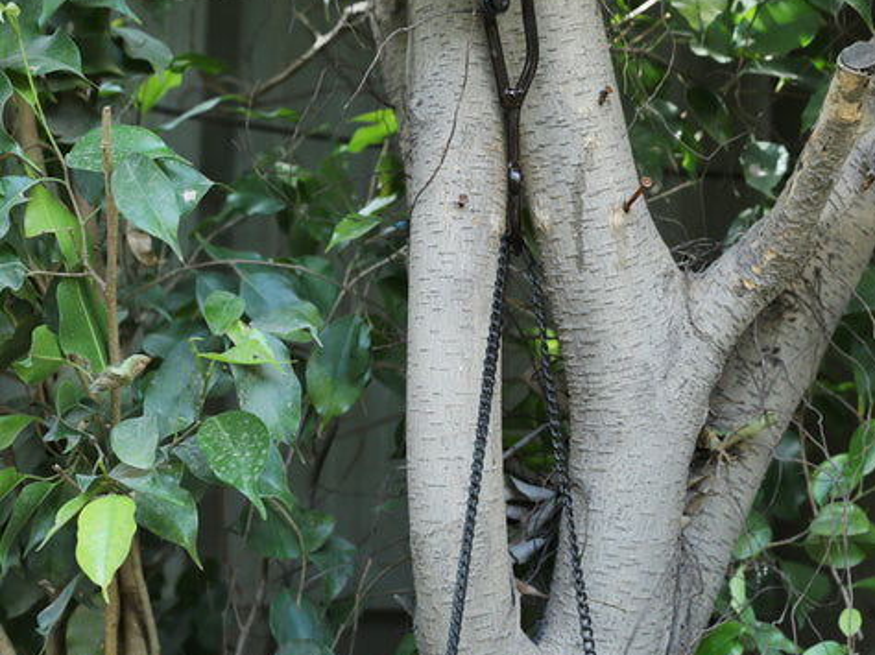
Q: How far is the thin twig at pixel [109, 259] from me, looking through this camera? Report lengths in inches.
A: Around 41.0 inches.
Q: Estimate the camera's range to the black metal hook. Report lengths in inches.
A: Around 40.6 inches.
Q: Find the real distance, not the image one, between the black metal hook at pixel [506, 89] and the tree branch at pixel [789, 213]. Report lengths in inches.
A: Around 7.0 inches.
